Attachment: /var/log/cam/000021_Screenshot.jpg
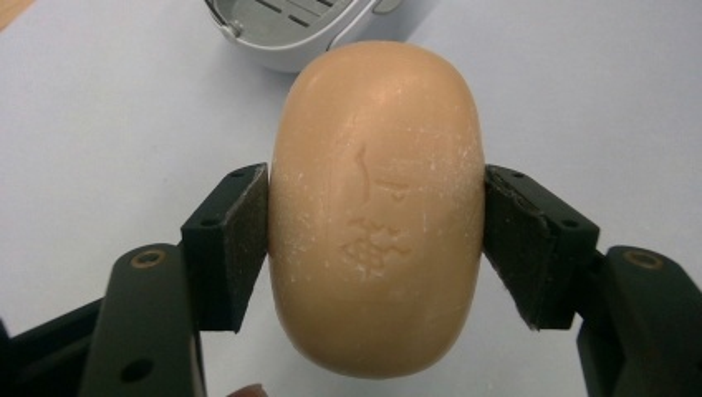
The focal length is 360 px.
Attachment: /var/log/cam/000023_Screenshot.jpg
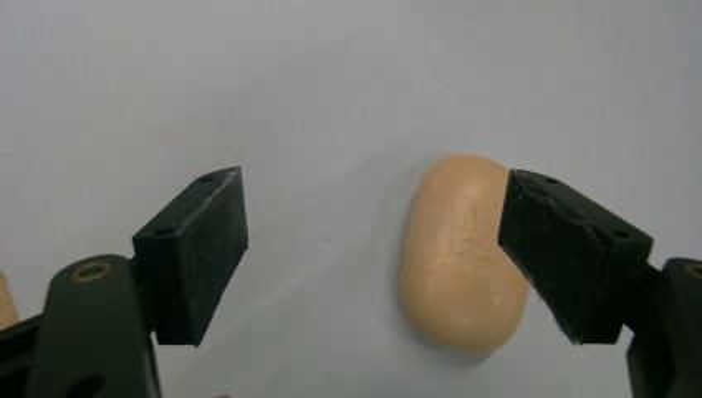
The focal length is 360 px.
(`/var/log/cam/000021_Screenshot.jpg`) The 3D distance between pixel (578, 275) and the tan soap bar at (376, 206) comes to 45 mm.
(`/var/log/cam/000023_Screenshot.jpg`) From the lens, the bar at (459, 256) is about 154 mm away.
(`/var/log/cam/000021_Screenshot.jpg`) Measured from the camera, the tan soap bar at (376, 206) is 82 mm away.
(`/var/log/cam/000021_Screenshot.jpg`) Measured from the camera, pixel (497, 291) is 196 mm away.
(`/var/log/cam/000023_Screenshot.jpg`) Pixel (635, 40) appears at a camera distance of 242 mm.
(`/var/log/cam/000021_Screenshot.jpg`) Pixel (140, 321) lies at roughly 56 mm from the camera.
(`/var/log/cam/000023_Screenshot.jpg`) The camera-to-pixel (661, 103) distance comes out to 226 mm.
